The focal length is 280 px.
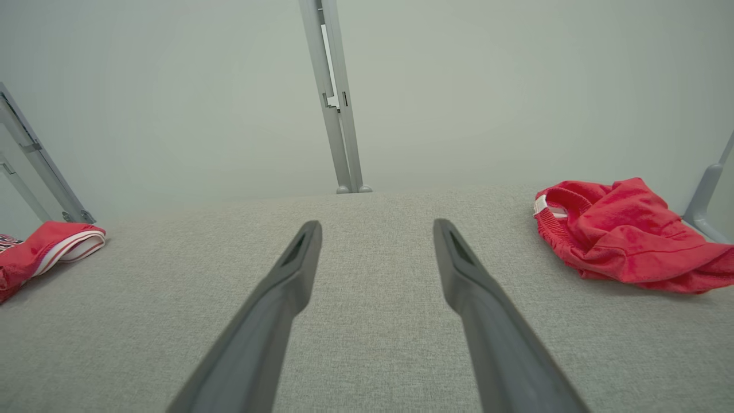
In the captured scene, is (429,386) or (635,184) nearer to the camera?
(429,386)

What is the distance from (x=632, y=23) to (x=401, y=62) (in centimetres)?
48.3

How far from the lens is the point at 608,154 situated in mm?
697

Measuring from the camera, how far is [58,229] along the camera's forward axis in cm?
43.0

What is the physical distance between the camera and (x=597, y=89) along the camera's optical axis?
629 millimetres

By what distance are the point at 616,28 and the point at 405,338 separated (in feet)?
2.48

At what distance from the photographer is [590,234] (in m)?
0.26

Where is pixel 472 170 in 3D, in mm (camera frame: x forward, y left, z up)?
(760, -282, 93)

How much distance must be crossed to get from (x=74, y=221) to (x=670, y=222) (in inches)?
61.18

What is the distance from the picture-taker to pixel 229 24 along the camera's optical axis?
2.162ft

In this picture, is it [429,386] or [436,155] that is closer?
[429,386]

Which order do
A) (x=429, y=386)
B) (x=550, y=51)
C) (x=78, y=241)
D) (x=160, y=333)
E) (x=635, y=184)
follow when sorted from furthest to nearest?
(x=550, y=51)
(x=78, y=241)
(x=635, y=184)
(x=160, y=333)
(x=429, y=386)

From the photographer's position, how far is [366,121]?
72.9 centimetres

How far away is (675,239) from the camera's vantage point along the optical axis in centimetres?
25.8

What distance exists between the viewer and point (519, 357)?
0.06 meters

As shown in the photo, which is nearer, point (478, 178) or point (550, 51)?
point (550, 51)

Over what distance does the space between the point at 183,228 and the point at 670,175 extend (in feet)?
3.68

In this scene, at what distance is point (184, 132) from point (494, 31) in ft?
2.76

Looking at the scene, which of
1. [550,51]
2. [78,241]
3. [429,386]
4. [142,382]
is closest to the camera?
[429,386]

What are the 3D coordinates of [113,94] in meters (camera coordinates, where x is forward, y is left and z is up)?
(0.773, 0.721, 0.313)

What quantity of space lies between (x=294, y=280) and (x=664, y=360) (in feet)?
0.95

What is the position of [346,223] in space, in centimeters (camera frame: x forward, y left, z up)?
(41.6, 3.1, -2.7)

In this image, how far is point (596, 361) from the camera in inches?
8.29
